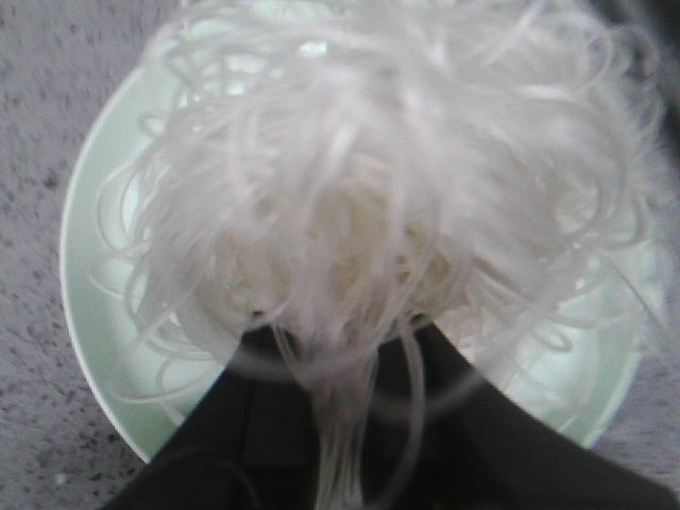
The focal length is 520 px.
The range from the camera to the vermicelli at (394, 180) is 13.5 centimetres.
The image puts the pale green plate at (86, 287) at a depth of 15.8 centimetres.
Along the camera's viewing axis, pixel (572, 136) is 16.8 centimetres out.
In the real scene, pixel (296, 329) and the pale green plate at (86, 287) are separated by 8.0 centimetres, point to point.
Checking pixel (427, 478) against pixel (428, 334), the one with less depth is pixel (427, 478).
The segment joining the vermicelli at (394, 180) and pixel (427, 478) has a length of 7.4 centimetres.
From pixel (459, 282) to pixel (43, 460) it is 13.3 centimetres.
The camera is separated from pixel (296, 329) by 11.3 centimetres.
